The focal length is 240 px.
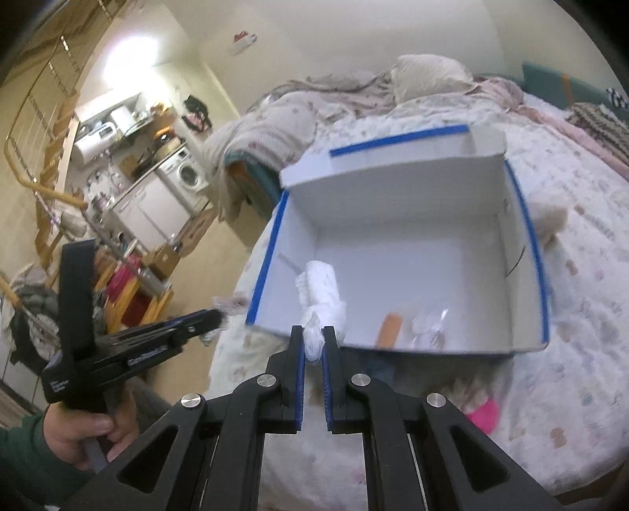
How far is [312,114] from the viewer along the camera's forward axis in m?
0.984

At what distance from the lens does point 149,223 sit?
7.000ft

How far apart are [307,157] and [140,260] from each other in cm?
194.3

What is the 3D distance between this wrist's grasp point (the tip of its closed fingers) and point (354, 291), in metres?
0.252

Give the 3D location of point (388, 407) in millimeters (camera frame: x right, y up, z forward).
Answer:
(24, -42, 64)

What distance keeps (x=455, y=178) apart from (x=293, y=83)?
1.537 m

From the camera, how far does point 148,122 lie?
212.6 cm

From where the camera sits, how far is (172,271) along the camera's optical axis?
2.007 m

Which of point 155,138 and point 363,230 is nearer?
point 363,230

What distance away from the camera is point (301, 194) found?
38.0cm

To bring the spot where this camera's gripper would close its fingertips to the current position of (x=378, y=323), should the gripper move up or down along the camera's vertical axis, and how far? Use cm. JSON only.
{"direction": "down", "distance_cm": 3.7}

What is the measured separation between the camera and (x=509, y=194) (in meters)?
0.214

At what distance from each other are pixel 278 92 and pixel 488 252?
157.6 centimetres

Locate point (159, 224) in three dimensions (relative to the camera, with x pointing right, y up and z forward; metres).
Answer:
(-1.703, 0.528, 2.253)

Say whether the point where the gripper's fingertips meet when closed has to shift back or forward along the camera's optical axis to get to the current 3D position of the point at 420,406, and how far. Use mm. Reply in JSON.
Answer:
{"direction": "back", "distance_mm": 65}

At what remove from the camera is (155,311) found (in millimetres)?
1308

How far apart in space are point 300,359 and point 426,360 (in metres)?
0.243

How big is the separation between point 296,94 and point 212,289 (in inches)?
50.55

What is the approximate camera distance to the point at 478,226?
0.308 metres

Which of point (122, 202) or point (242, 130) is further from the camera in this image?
point (122, 202)

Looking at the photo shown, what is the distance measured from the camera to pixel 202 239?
213.8 centimetres

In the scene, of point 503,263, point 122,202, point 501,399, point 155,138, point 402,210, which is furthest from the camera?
point 155,138

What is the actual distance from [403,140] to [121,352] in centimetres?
58.0

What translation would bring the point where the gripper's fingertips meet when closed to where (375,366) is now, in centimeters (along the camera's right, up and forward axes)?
(7.4, -7.6, 13.9)

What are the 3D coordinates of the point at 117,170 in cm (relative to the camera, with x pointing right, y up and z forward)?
(-236.4, 123.0, 202.0)

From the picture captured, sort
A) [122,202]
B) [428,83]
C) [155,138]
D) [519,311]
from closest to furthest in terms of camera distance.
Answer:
[519,311]
[428,83]
[122,202]
[155,138]

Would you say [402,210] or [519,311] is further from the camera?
[402,210]
